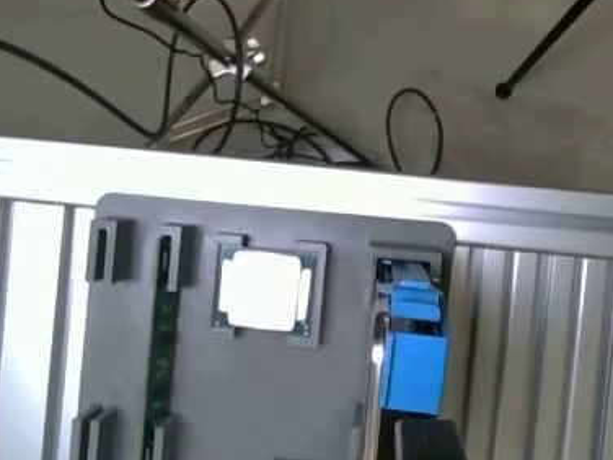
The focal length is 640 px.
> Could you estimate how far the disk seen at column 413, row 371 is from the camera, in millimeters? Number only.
215
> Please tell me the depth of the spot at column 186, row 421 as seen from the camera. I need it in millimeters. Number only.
387
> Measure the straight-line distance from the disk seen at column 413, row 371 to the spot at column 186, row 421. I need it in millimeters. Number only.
212
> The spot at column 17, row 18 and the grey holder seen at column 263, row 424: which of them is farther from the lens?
spot at column 17, row 18
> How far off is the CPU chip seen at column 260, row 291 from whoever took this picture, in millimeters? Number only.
363
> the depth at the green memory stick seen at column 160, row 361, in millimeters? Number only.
372
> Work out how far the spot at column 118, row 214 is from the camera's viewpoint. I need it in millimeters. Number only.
387
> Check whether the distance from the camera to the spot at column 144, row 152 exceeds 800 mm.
No
